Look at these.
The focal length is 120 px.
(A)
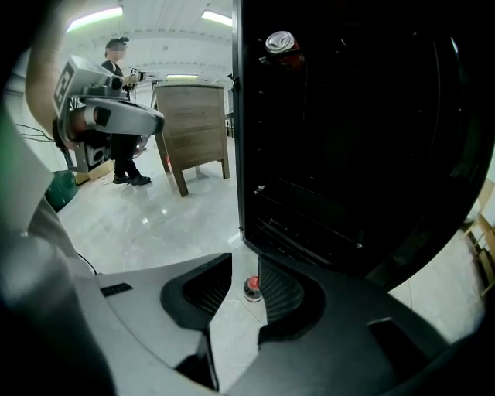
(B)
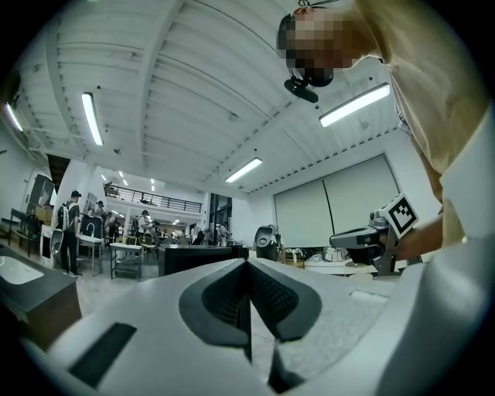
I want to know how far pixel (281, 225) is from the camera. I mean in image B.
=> 146.3 in.
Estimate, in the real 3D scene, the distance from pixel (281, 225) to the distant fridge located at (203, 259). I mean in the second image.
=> Roughly 138.4 in.
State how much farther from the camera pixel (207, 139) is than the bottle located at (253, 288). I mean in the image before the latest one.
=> 22.1 in farther.
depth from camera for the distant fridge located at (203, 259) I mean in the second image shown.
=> The depth is 20.2 in.
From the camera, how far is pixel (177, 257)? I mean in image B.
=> The depth is 17.0 in.
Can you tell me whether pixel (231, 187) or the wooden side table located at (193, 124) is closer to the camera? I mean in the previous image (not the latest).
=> The wooden side table located at (193, 124) is the nearer one.
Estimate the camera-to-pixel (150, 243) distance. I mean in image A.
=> 19.0 in.
